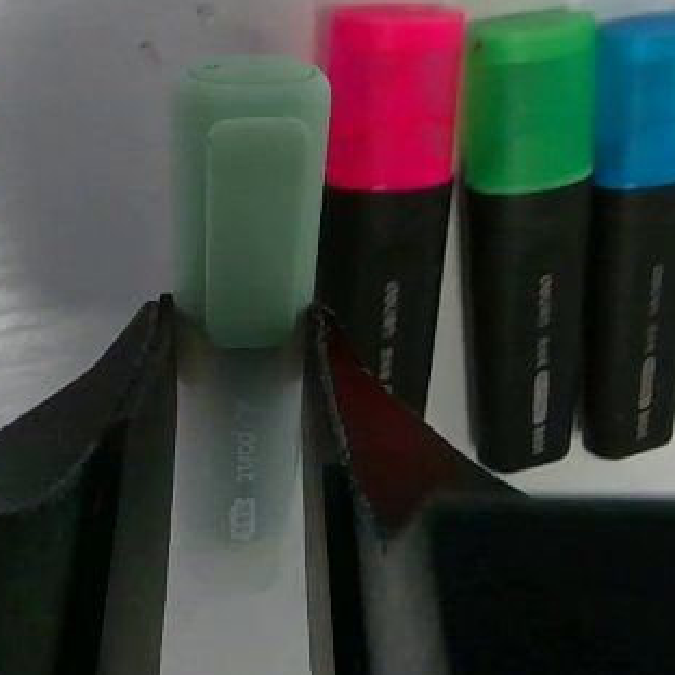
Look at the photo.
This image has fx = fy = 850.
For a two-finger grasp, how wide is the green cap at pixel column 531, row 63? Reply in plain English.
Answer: Edge to edge, the green cap at pixel column 531, row 63 spans 2.5 centimeters.
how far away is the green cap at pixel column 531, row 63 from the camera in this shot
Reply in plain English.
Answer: The z-distance from the camera to the green cap at pixel column 531, row 63 is 16.0 centimeters.
